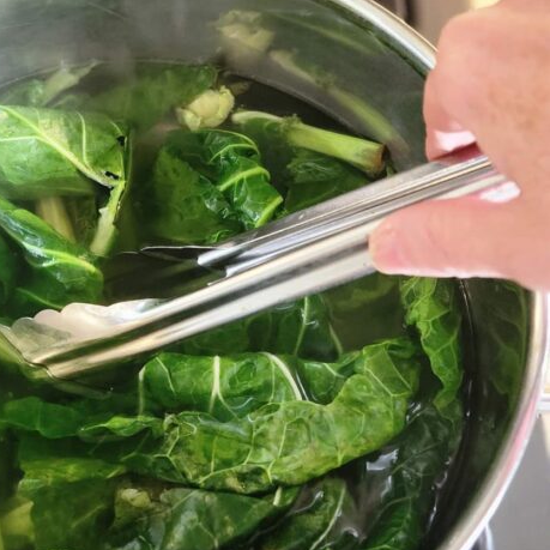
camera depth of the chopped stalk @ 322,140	45.6 cm
